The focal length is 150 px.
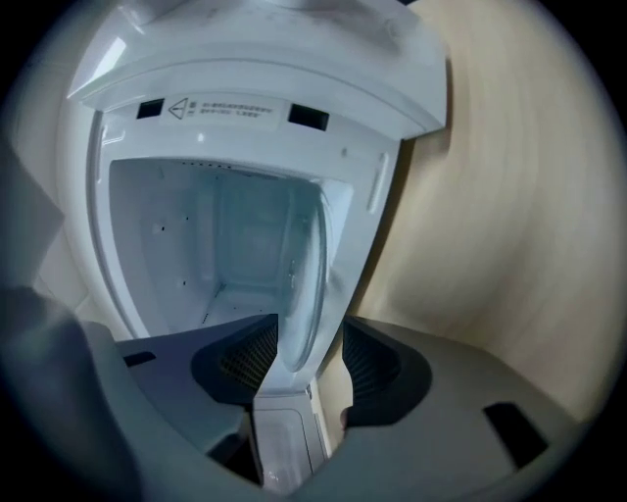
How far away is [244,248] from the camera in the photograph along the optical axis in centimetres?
33.9

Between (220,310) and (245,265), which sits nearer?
(220,310)

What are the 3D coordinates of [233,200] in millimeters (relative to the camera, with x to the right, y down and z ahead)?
(-171, -101, 292)

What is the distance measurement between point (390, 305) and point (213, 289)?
36.6 centimetres

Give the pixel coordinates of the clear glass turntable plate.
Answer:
(312, 283)

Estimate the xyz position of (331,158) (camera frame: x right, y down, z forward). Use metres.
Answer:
(0.011, -0.052, 0.079)

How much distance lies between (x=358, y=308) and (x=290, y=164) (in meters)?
0.143

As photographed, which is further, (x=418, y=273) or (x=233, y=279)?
(x=233, y=279)

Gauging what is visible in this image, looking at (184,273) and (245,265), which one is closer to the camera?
(184,273)

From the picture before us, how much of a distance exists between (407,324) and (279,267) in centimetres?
32.5

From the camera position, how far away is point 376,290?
125 mm

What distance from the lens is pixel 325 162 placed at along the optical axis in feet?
0.261

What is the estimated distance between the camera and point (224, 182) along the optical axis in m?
0.272

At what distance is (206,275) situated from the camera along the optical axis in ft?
0.925

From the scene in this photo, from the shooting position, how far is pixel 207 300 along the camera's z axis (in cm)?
27.5

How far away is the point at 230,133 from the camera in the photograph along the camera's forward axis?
6.2cm

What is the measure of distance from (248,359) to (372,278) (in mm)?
116

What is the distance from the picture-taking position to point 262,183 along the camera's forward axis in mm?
290
